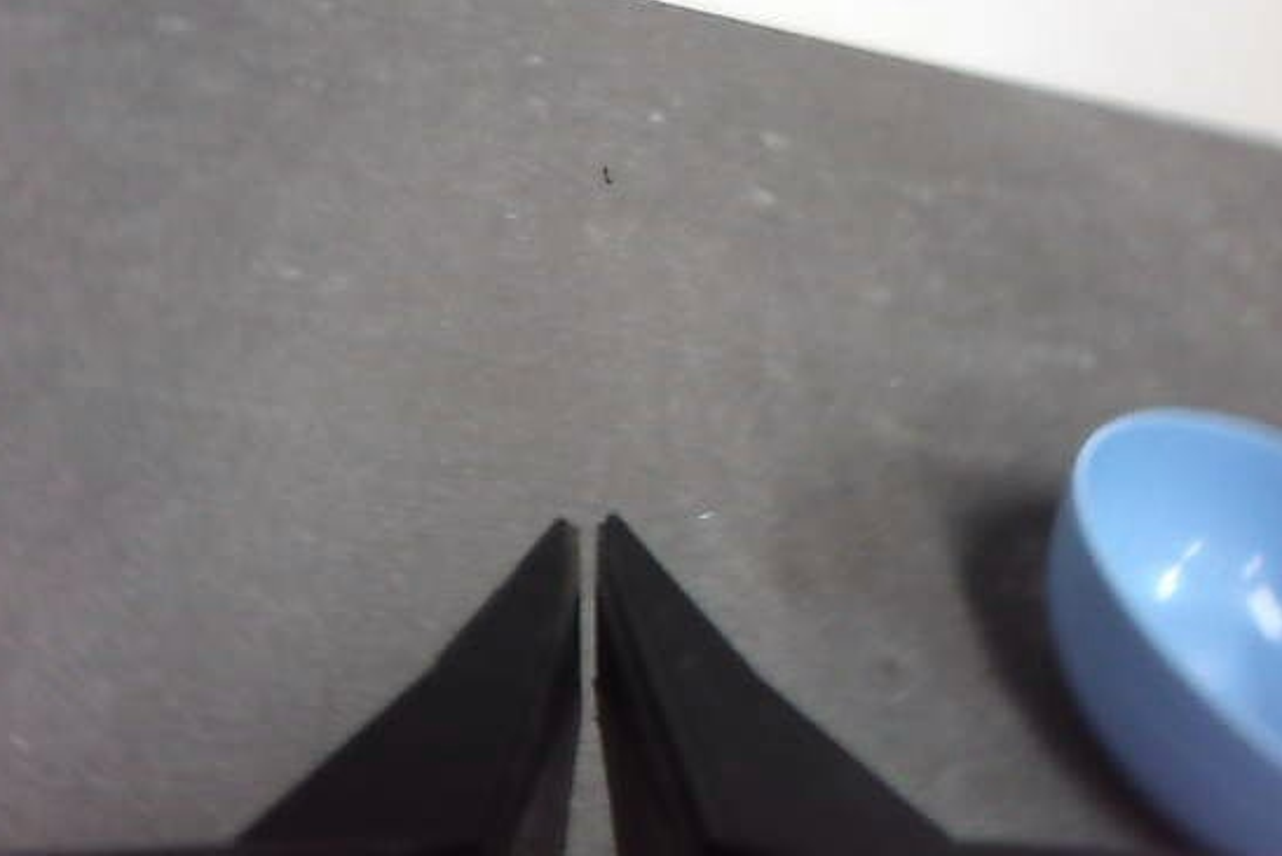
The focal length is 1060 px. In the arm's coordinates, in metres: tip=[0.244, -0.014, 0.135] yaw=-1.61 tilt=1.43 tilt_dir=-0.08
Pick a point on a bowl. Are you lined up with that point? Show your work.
Bowl: at (1205, 608)
Where the gripper would land if lowered vertically: below the image
Offset right in the image ≈ 0.205 m
Offset up in the image ≈ 0.129 m
Image right, in the arm's axes = (cos(yaw), sin(yaw)) = (cos(-1.61), sin(-1.61)) = (-0.039, -0.999)
Image up, in the arm's axes = (-sin(yaw), cos(yaw)) = (0.999, -0.039)
Move = offset right · image right + offset up · image up = 0.205 · (-0.039, -0.999) + 0.129 · (0.999, -0.039) = (0.121, -0.210) m
Target = tip + move = (0.244, -0.014) + (0.121, -0.210) = (0.365, -0.224) m
Length of the move = √(0.121² + (-0.210)²) = 0.242 m
Lined up (within 0.02 m)? 0.242 ≥ 0.02, so no
